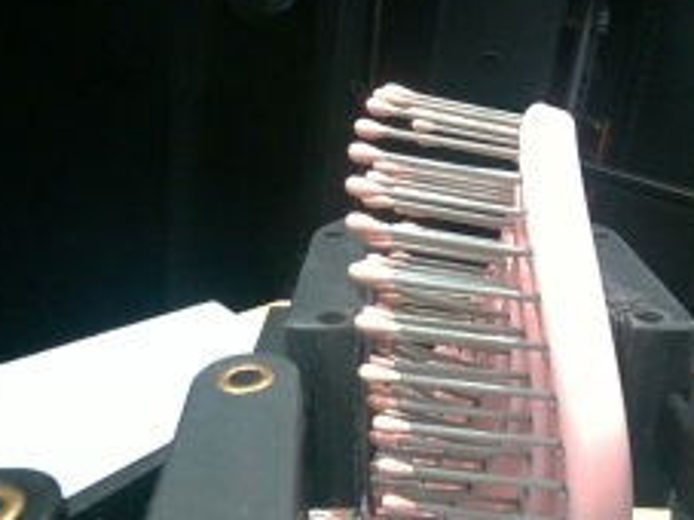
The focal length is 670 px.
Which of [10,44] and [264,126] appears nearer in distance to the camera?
[10,44]

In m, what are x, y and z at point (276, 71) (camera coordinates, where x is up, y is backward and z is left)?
(0.414, -1.462, 0.152)

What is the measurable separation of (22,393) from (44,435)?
0.056m

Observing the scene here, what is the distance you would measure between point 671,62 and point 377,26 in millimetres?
801

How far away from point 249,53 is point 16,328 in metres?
0.703

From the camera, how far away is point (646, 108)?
1.732 m

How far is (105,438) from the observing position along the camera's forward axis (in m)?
0.483

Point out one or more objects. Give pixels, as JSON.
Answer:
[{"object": "hairbrush", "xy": [524, 319]}]

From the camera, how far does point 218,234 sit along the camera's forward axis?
1.526 meters

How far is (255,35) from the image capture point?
1.396 meters

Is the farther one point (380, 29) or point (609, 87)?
point (609, 87)

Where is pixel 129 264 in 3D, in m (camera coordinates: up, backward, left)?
(-0.008, -1.413, 0.442)

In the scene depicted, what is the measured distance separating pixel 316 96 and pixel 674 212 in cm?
80.8

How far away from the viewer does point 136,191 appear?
1361 millimetres

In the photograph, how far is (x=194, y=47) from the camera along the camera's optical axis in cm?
132.0

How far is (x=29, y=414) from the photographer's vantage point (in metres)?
0.500

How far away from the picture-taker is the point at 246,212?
155.5 cm

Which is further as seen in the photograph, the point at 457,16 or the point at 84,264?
the point at 457,16
